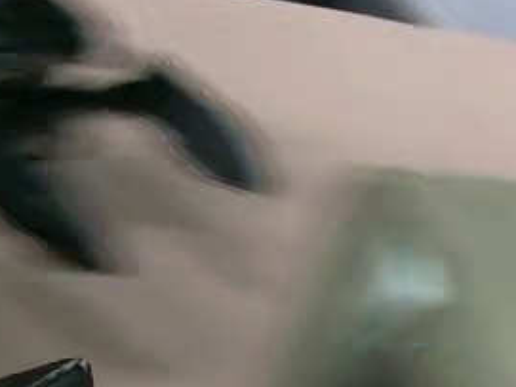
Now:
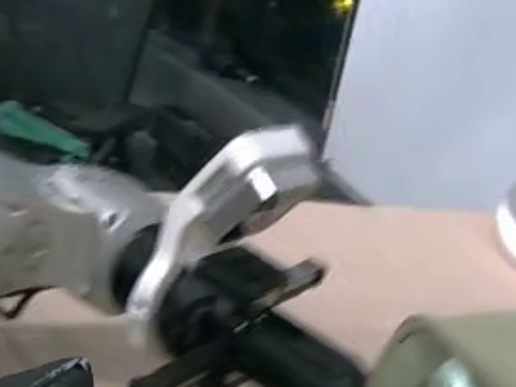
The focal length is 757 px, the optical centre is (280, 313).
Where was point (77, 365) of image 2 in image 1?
on the gripper
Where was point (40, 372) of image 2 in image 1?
on the gripper
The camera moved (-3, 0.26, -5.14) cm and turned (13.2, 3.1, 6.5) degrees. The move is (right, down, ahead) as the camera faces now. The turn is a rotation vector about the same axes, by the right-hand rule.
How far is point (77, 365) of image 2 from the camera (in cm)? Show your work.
Same point in image 1: it moves with the camera, so can't triangulate
Depth by eye: about 10.1 cm
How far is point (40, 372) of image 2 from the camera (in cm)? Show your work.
Same point in image 1: it moves with the camera, so can't triangulate
Depth by eye: about 9.1 cm
